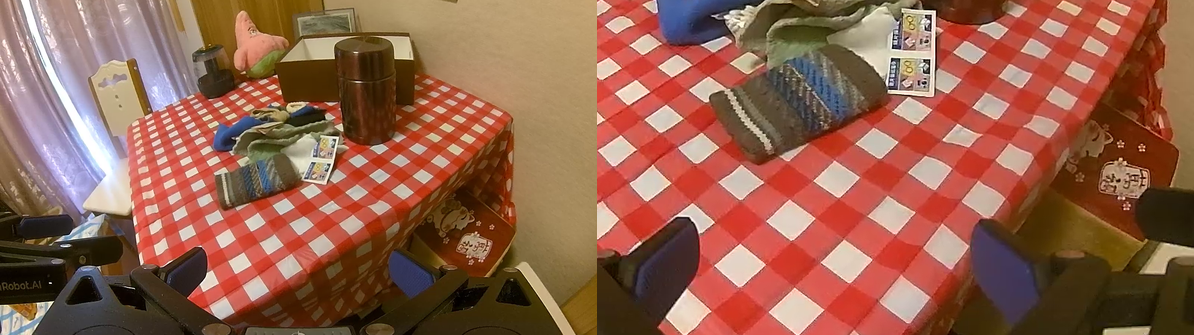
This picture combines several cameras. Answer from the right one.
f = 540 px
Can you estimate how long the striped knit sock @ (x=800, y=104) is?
About 0.146 m, I think.

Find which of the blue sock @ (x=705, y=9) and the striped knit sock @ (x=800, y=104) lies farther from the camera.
The blue sock lies farther out.

